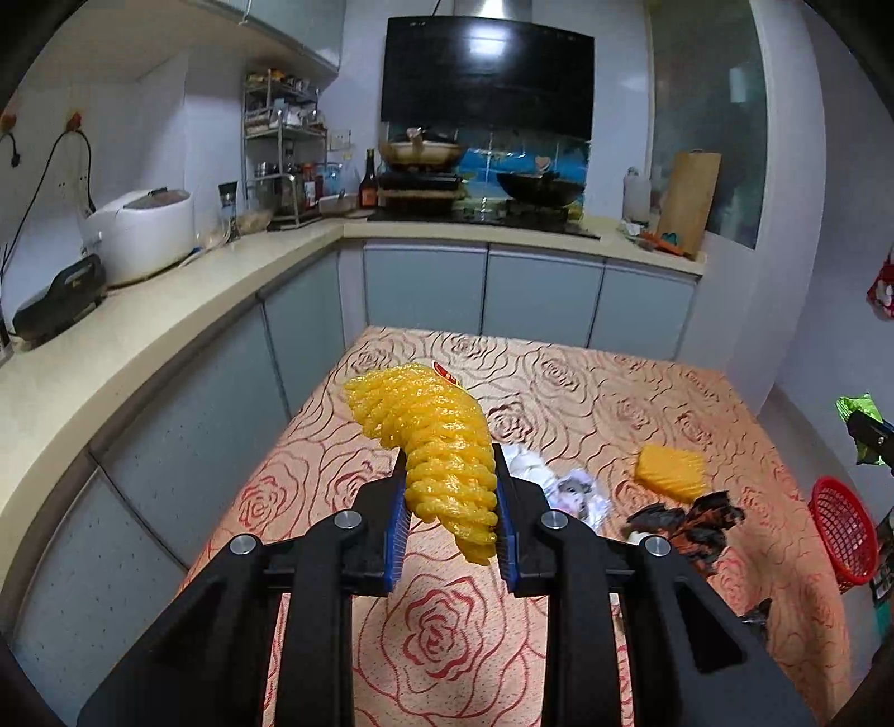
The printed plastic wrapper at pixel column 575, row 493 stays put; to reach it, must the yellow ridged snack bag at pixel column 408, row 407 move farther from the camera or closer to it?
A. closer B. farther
B. farther

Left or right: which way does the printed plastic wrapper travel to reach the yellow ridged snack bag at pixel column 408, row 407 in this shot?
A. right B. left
B. left

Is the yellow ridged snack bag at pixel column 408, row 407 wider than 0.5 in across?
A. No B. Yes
B. Yes

